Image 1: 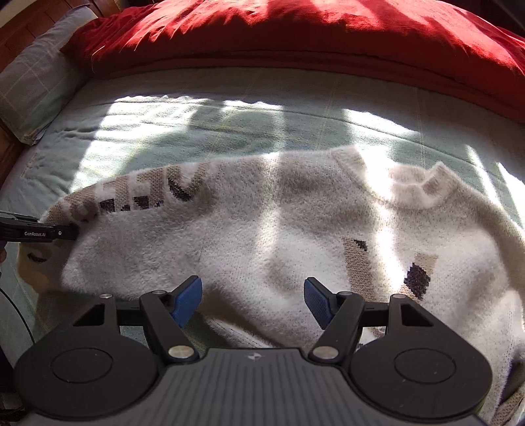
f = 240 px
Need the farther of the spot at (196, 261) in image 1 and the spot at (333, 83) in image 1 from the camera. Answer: The spot at (333, 83) in image 1
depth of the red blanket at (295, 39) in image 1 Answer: About 0.380 metres
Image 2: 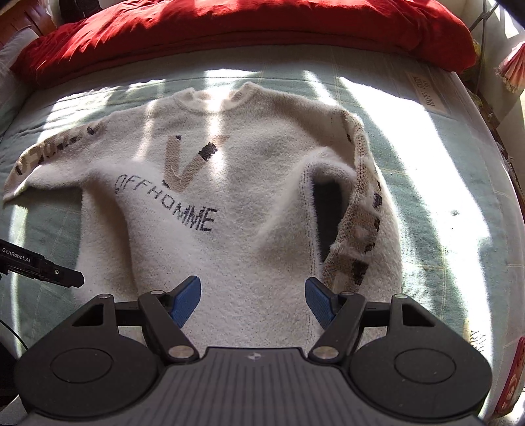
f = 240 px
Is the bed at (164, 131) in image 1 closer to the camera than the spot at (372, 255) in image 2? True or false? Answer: False
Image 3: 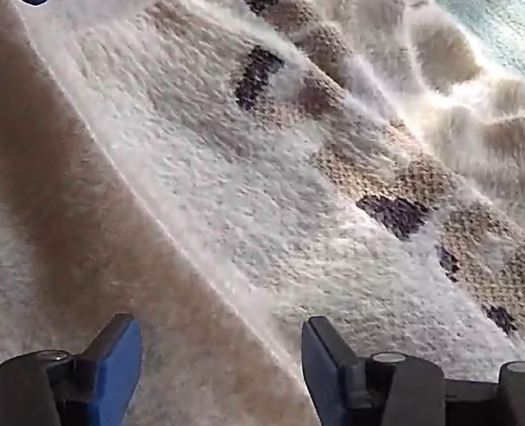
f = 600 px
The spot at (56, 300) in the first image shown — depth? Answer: About 0.279 metres
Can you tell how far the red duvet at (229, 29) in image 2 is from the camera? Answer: About 0.489 metres
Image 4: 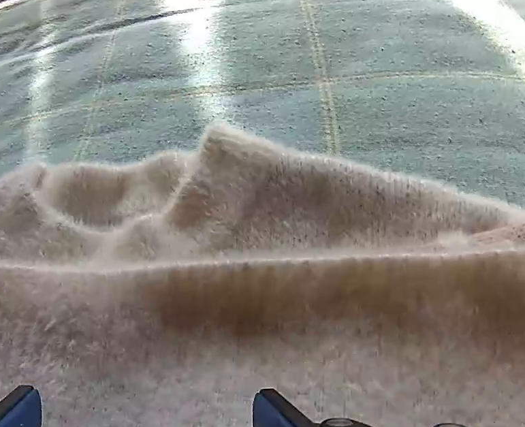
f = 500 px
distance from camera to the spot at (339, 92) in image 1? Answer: About 0.364 metres
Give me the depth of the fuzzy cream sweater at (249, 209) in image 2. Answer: About 0.315 metres
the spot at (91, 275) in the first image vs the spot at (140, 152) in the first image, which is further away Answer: The spot at (140, 152) in the first image
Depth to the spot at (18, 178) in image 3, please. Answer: About 0.249 metres
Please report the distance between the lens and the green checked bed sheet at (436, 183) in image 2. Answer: About 0.333 metres
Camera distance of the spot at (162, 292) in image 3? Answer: About 0.212 metres
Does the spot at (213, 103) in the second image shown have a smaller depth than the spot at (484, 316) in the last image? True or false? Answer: False
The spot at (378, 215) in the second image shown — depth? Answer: About 0.255 metres
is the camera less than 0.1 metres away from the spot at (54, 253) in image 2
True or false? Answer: False
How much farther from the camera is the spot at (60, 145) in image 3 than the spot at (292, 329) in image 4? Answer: 0.053 metres
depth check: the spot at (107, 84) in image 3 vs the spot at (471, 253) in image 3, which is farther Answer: The spot at (107, 84) in image 3
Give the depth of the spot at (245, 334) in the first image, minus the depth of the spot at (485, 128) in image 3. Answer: -0.042 metres
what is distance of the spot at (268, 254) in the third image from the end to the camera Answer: About 0.290 metres
